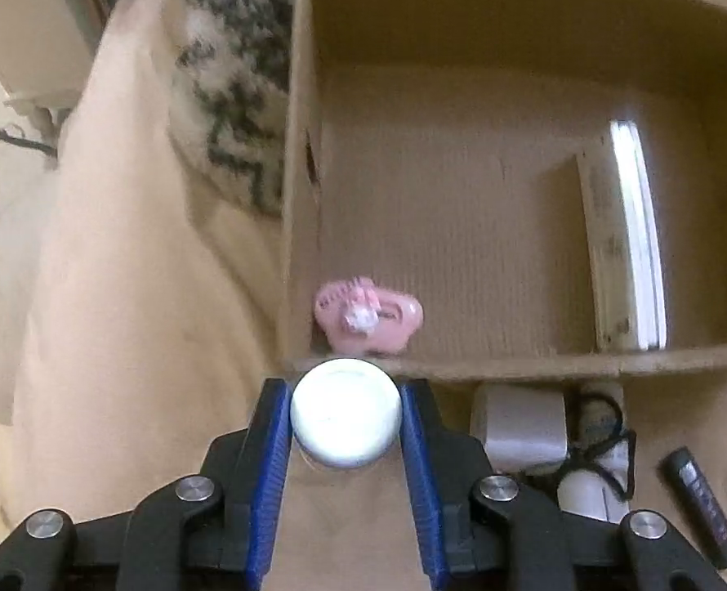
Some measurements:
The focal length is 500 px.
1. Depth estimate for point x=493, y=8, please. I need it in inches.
9.0
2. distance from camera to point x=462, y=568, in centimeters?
6.8
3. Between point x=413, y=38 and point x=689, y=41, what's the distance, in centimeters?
17.3
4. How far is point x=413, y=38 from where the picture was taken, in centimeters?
25.9
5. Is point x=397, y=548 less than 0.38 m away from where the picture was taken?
Yes
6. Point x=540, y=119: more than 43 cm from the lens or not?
No
